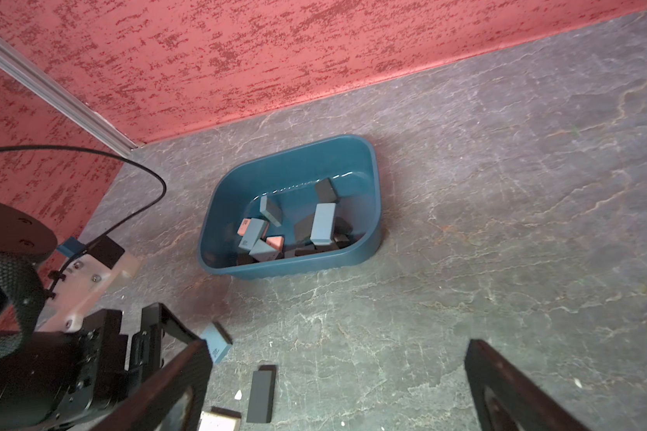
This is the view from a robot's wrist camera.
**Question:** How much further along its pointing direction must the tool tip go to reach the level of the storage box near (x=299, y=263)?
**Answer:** 0.17 meters.

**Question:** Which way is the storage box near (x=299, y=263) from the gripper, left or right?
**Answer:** Left.

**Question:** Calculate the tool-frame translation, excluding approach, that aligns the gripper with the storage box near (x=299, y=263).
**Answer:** Left by 0.04 meters, down by 0.09 meters.

